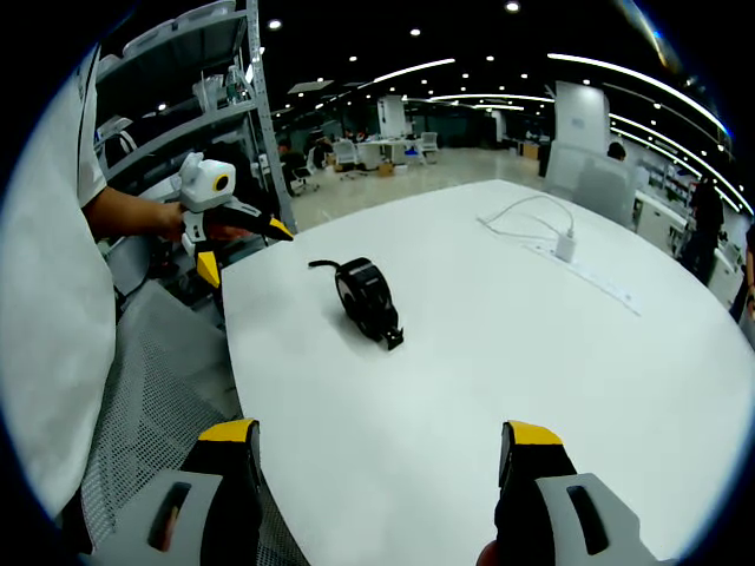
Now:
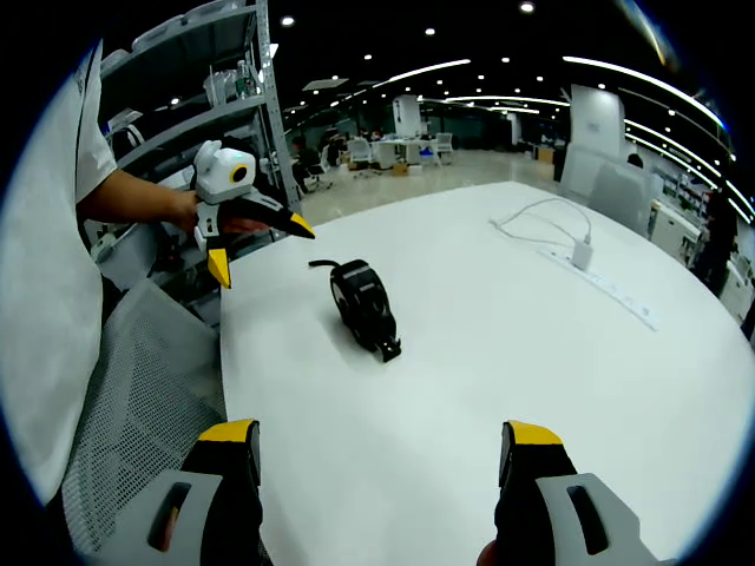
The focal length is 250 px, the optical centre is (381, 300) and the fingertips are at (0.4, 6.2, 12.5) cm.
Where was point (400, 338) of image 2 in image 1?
[402, 327]
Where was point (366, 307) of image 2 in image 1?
[372, 299]
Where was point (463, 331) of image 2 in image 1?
[458, 321]
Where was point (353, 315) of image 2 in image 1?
[359, 308]
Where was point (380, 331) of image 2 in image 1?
[384, 322]
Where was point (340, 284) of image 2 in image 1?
[346, 280]
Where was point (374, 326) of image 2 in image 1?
[378, 317]
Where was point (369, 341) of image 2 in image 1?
[375, 331]
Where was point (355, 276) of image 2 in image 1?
[360, 272]
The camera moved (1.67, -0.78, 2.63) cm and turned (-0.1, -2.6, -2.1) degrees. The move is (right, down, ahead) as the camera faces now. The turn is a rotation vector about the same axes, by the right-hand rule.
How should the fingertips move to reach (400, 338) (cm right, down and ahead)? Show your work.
Same point in image 1: (402, 327)
Lens distortion: too large to triangulate
Estimated depth ≈ 28.3 cm
Right of the camera = (x - centre x) × depth / focal length = (400 - 381) × 28.3 / 250 = 2.2 cm
Down from the camera = (y - centre y) × depth / focal length = (338 - 300) × 28.3 / 250 = 4.3 cm
From the fingertips = (right, down, depth) - fingertips = (2.2, 4.3, 28.3) - (0.4, 6.2, 12.5) = (1.8, -1.9, 15.8) cm
Would the fingertips close on that exact spot? no
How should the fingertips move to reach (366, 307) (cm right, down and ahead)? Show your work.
Same point in image 1: (372, 299)
Lens distortion: small
Without the rotation = (372, 299) rotated by (0.1, 2.6, 2.1) degrees = (383, 298)
Disparity in x = 383 - 366 = 17 px
Pixels from centre = 383 - 381 = 2 px
Depth = (focal length × move right - pixels from centre × move ahead) / disparity = (250 × 1.67 - 2 × 2.63) / 17 = (417.5 - 5.26) / 17 = 412.24 / 17 = 24.2 cm
Right of the camera = (x - centre x) × depth / focal length = (366 - 381) × 24.2 / 250 = -1.5 cm
Down from the camera = (y - centre y) × depth / focal length = (307 - 300) × 24.2 / 250 = 0.7 cm
From the fingertips = (right, down, depth) - fingertips = (-1.5, 0.7, 24.2) - (0.4, 6.2, 12.5) = (-1.9, -5.5, 11.7) cm
Would the fingertips close on that exact spot? no
